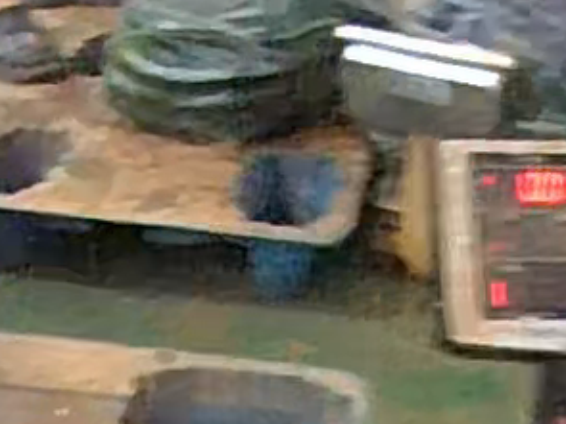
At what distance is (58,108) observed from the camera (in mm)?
2161

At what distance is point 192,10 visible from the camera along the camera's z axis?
5.992 feet

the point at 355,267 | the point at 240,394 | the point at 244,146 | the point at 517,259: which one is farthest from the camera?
the point at 244,146

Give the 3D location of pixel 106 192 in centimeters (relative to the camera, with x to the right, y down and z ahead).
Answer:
(-25.1, -2.7, 173.6)

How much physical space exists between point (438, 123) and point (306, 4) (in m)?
0.41

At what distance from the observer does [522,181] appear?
33.99 inches

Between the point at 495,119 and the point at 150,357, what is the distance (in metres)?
0.50

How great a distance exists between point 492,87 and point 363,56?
7.04 inches

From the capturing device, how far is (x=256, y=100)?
6.084 feet

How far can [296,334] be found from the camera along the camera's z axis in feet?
5.57

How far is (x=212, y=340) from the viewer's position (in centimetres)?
172.4

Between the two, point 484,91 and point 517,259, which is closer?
point 517,259

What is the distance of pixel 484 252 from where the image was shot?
0.85m

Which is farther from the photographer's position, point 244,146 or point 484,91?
point 244,146

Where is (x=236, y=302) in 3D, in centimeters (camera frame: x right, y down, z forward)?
(-6.4, 12.6, 171.7)

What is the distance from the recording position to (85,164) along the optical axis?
5.782ft

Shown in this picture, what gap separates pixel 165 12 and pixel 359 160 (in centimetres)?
36.8

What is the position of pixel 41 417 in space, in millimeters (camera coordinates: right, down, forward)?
(-252, 214, 1284)

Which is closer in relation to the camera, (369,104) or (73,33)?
(369,104)

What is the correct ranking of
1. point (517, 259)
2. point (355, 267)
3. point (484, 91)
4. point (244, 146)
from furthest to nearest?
point (244, 146) > point (355, 267) > point (484, 91) > point (517, 259)

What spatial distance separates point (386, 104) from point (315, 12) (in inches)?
14.17

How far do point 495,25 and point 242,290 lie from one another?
0.54 metres

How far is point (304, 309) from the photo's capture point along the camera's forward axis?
1690 millimetres
